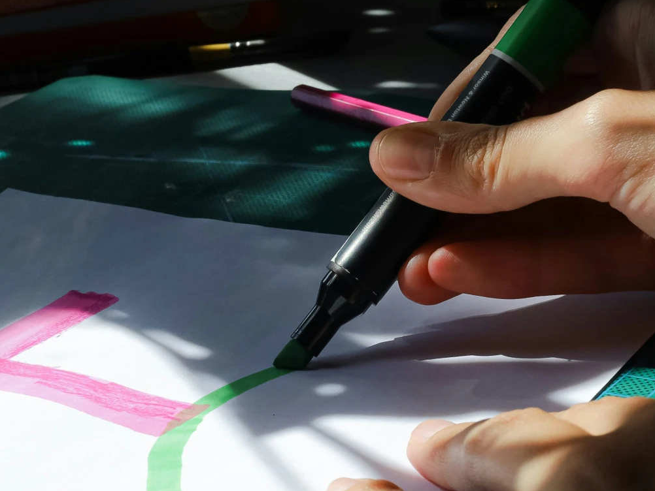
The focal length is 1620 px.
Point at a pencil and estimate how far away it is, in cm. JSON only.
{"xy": [59, 72], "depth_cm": 53.7}
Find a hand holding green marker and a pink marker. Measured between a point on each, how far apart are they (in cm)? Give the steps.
Hand holding green marker: pixel (478, 102), depth: about 38.5 cm
Pink marker: pixel (350, 107), depth: about 48.1 cm
Offset in the image plane: about 2.9 cm
Depth offset = 48.1 - 38.5 = 9.6 cm
Distance = sqrt(offset in the image plane^2 + depth offset^2) = sqrt(2.9^2 + 9.6^2) = 10.0 cm
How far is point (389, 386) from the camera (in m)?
0.366
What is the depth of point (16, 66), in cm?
55.3
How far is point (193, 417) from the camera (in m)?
0.362
